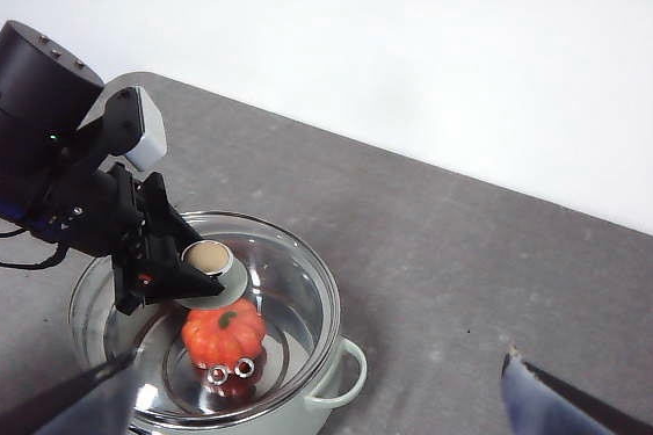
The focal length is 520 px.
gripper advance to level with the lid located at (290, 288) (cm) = 41
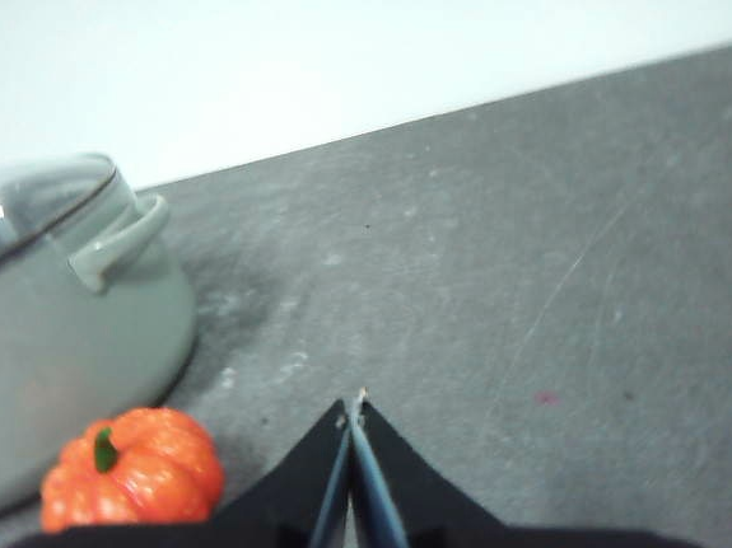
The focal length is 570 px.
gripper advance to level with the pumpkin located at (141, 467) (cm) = 10
